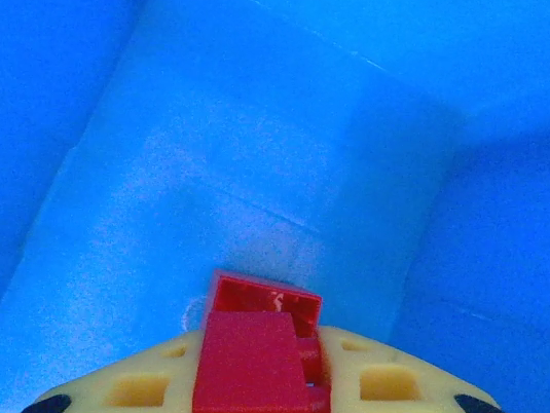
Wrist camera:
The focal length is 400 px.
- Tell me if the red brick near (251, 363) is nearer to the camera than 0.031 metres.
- no
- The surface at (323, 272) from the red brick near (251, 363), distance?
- Roughly 0.082 metres in a straight line.
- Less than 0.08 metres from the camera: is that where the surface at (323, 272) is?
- no
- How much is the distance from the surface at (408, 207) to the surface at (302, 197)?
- Just about 0.042 metres.
